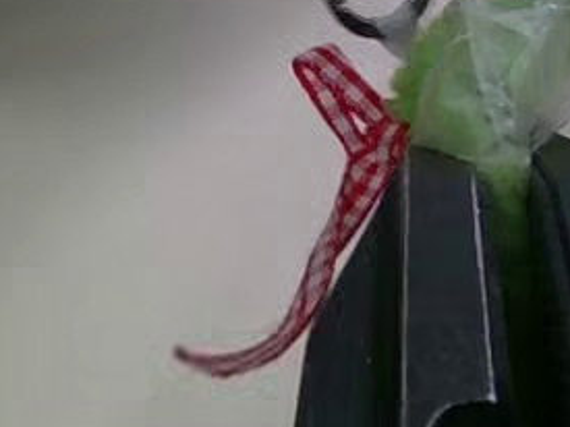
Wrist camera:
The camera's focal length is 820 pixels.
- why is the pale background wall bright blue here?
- It's not blue, it's a plain greyish off-white.
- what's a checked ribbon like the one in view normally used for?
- It's normally used for tying or decorating things like gifts and small bags.
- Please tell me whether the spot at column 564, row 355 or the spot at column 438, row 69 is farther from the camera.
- The spot at column 438, row 69.
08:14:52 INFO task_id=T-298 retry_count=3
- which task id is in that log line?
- The task id is T-298.
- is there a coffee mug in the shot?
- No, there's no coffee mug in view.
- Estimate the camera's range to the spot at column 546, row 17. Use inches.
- 3.5 in.
